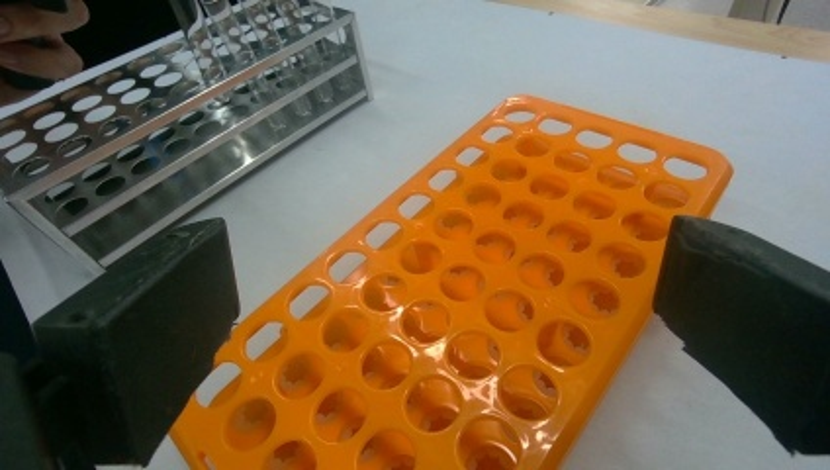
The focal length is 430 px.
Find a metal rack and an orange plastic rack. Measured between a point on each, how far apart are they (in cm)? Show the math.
Metal rack: pixel (108, 183), depth ≈ 26.5 cm
Orange plastic rack: pixel (427, 357), depth ≈ 15.2 cm
Difference in the image plane ≈ 21.1 cm
Depth difference = 26.5 − 15.2 = 11.3 cm
Distance = √(difference in the image plane² + depth difference²) = √(21.1² + 11.3²) = 23.9 cm
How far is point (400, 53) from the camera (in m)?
0.416
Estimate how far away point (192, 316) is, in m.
0.073
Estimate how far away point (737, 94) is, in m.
0.302
